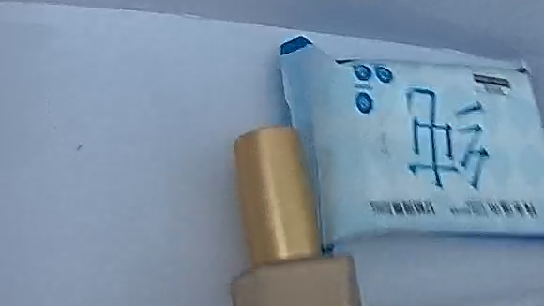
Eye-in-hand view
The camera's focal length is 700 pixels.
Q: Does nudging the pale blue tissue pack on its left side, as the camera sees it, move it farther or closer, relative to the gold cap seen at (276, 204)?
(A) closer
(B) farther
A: B
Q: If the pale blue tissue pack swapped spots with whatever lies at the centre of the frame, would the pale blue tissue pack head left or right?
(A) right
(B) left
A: B
